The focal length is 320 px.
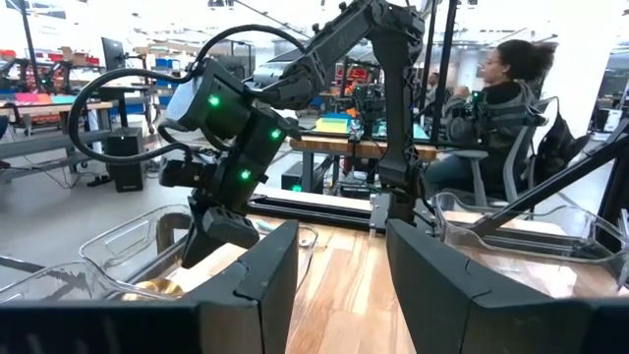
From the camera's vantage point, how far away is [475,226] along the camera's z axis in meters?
0.60

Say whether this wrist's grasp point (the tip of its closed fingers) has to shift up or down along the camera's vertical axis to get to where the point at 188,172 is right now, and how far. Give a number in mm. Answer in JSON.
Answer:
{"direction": "up", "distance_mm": 27}

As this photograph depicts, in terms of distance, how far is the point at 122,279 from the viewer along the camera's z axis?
0.43 metres

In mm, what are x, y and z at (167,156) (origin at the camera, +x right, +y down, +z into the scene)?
(-159, -24, 338)

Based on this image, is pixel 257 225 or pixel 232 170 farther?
pixel 257 225

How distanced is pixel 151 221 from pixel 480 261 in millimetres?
511

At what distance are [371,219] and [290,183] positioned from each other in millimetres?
1559

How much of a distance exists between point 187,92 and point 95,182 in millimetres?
3731

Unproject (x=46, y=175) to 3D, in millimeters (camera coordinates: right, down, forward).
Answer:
(-3026, -45, 3528)

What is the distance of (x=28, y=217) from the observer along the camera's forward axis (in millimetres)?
2527

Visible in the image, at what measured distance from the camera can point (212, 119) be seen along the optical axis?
1.083ft

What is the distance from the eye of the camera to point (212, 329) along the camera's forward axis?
0.122 ft

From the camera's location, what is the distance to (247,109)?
354 mm

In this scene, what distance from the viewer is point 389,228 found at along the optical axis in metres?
0.10

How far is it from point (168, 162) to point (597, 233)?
66.2 cm

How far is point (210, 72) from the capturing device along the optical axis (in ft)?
1.05

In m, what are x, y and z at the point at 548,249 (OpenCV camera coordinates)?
(0.424, 0.127, 0.575)

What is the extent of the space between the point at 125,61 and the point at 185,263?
13.974 ft

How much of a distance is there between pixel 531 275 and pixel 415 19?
1.427 feet

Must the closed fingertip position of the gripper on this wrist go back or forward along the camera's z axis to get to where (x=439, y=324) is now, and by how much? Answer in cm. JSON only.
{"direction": "back", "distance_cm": 3.9}

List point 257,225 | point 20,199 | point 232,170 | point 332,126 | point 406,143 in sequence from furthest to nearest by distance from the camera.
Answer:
1. point 20,199
2. point 332,126
3. point 257,225
4. point 406,143
5. point 232,170

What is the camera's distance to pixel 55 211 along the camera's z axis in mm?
2645

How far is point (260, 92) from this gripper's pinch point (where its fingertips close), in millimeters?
277

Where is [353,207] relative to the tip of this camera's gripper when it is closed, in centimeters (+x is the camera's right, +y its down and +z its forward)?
(7.7, 4.8, 64.8)

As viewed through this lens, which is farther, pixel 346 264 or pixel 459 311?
pixel 346 264

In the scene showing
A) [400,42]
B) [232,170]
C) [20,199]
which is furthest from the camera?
[20,199]

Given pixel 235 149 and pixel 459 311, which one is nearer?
pixel 459 311
